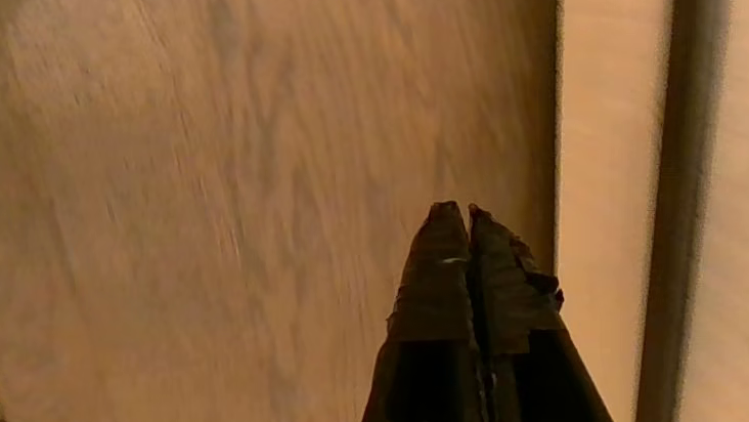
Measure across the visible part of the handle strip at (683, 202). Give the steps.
Physical size ~ 2.4 cm
Edge pixels: (655, 200), (704, 204)
Size in pixels = sqrt((704 - 655)**2 + (204 - 200)**2) = 49 px
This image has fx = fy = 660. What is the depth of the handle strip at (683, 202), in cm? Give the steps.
Depth = focal length * physical size / size in pixels = 660 * 2.4 / 49 = 32.3 cm
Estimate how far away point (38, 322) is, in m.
0.518
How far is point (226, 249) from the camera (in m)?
0.535
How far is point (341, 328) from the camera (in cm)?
59.0
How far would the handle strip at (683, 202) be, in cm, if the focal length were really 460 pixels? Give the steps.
Depth = focal length * physical size / size in pixels = 460 * 2.4 / 49 = 22.5 cm
